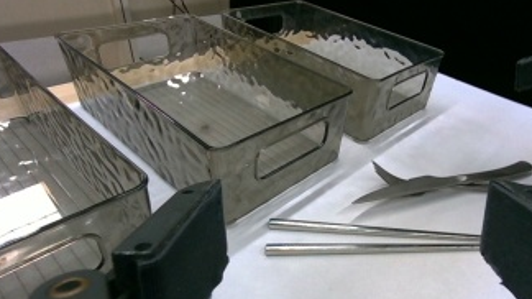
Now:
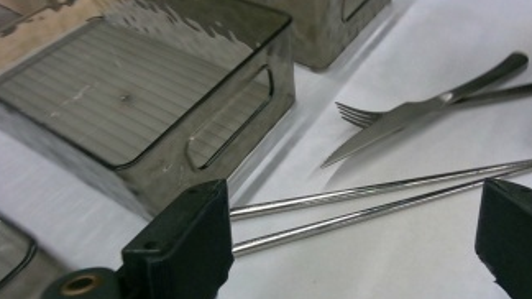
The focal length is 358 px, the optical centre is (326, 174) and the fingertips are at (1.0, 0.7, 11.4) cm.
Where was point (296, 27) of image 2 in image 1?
[350, 105]
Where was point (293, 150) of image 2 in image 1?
[329, 191]
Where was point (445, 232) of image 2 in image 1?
[448, 276]
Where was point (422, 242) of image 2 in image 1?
[427, 279]
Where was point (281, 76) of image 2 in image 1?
[333, 133]
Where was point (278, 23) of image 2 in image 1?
[341, 92]
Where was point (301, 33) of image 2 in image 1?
[353, 110]
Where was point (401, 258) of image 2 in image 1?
[407, 287]
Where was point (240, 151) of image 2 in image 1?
[288, 180]
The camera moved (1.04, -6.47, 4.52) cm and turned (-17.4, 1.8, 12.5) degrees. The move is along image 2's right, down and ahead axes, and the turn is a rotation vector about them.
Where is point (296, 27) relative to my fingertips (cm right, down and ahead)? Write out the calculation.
Same point in image 1: (350, 105)
Lens distortion: small
Without the rotation = (350, 105) rotated by (17.4, -1.8, -12.5) degrees = (311, -21)
Parallax in y = -21 - 27 = -48 px
Pixels from centre = -21 - 174 = -195 px
Depth = (focal length · move down - pixels from centre · move ahead) / parallax = (358 · (-6.47) - (-195) · 4.52) / (-48) = (-2316.26 - (-881.4)) / (-48) = -1434.86 / (-48) = 29.9 cm
Right of the camera = (x - centre x) · depth / focal length = (296 - 326) · 29.9 / 358 = -2.5 cm
Down from the camera = (y - centre y) · depth / focal length = (27 - 174) · 29.9 / 358 = -12.3 cm
Offset = (right, down, depth) - fingertips = (-2.5, -12.3, 29.9) - (1.0, 0.7, 11.4) = (-3.5, -13.0, 18.5) cm
Would the fingertips close on that exact spot? no
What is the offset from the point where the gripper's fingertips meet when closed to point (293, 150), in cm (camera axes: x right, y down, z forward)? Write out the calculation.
Same point in image 1: (329, 191)
Lens distortion: small
Without the rotation = (329, 191) rotated by (17.4, -1.8, -12.5) degrees = (309, 81)
Parallax in y = 81 - 150 = -69 px
Pixels from centre = 81 - 174 = -93 px
Depth = (focal length · move down - pixels from centre · move ahead) / parallax = (358 · (-6.47) - (-93) · 4.52) / (-69) = (-2316.26 - (-420.36)) / (-69) = -1895.9 / (-69) = 27.5 cm
Right of the camera = (x - centre x) · depth / focal length = (293 - 326) · 27.5 / 358 = -2.5 cm
Down from the camera = (y - centre y) · depth / focal length = (150 - 174) · 27.5 / 358 = -1.8 cm
Offset = (right, down, depth) - fingertips = (-2.5, -1.8, 27.5) - (1.0, 0.7, 11.4) = (-3.5, -2.5, 16.1) cm
Would the fingertips close on that exact spot? no
